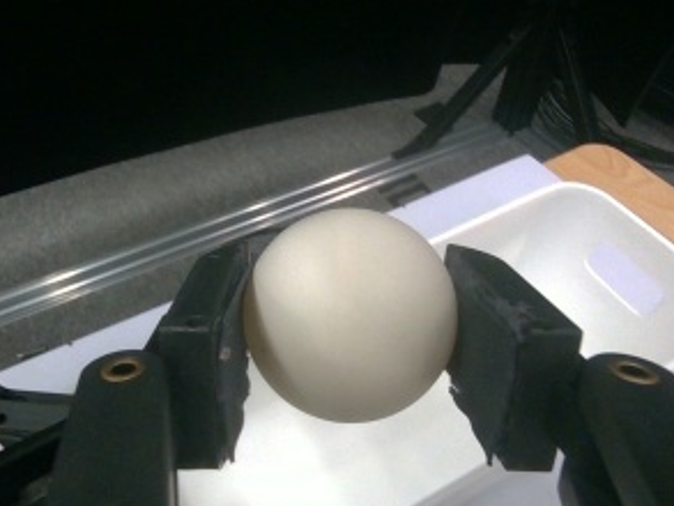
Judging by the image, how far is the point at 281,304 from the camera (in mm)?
85

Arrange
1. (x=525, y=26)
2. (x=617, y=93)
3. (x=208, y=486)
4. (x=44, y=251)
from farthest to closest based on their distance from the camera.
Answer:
1. (x=617, y=93)
2. (x=525, y=26)
3. (x=44, y=251)
4. (x=208, y=486)

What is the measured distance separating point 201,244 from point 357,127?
58.7cm

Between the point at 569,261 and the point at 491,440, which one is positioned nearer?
the point at 491,440

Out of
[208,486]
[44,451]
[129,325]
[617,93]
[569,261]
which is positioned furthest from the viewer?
[617,93]

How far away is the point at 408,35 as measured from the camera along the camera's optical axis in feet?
3.973

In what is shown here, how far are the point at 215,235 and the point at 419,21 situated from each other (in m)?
0.701

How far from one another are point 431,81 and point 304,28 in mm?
403

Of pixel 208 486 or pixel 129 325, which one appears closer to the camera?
pixel 208 486

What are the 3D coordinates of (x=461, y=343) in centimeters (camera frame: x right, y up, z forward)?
(2.2, -1.6, 9.2)

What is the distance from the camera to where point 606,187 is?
43.9 centimetres

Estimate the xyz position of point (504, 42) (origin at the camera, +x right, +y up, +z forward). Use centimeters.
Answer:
(41.2, 52.1, 127.7)

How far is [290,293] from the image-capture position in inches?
3.33

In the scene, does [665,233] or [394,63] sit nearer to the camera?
[665,233]

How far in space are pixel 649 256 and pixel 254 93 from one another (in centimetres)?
104.6

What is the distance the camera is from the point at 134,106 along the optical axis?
1057mm

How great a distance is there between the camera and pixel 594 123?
1288mm

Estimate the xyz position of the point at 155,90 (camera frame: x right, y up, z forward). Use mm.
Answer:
(-393, 350, 1052)

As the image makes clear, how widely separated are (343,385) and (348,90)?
1256 millimetres

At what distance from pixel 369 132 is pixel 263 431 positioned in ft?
4.181

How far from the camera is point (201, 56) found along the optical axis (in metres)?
1.040

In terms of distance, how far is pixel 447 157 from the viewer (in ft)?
4.576

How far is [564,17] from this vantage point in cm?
122.7
